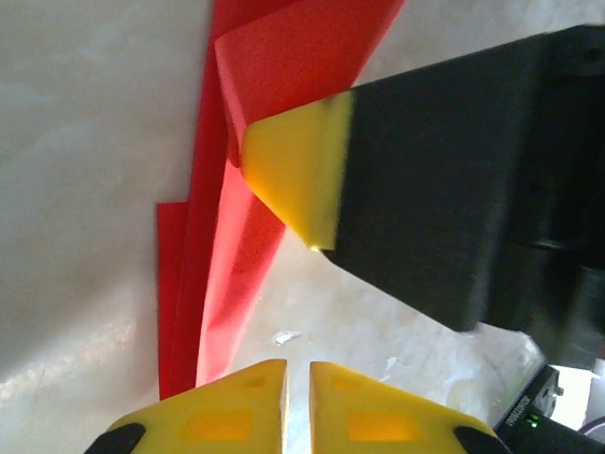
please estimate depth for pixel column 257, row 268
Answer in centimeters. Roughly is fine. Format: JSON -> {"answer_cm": 14}
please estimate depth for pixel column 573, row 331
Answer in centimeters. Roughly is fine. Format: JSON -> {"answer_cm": 9}
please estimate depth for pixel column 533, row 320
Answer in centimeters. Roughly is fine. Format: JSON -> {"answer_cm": 9}
